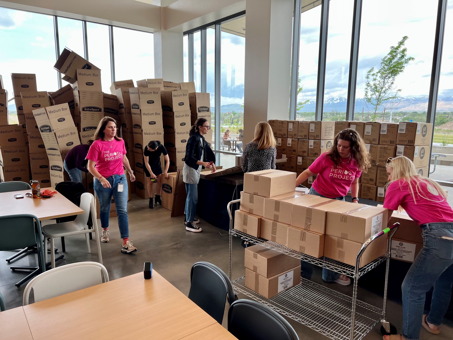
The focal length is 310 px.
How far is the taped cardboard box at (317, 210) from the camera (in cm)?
215.8
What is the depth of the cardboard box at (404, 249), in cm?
250.4
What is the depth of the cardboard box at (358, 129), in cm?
375.6
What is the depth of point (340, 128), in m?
4.03
